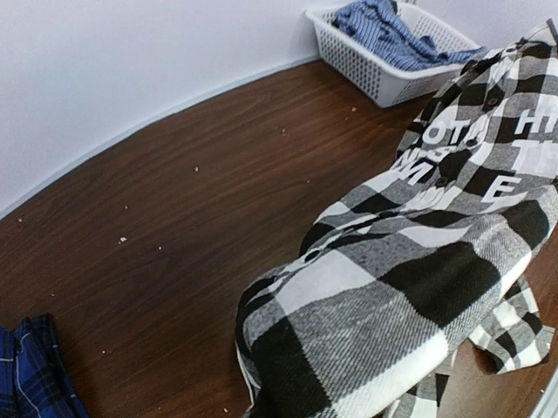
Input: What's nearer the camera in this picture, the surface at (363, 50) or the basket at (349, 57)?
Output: surface at (363, 50)
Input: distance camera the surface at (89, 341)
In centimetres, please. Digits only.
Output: 27
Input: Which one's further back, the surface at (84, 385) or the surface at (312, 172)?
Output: surface at (312, 172)
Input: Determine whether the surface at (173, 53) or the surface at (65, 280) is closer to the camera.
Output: surface at (65, 280)
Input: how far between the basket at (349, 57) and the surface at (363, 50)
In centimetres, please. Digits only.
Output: 6
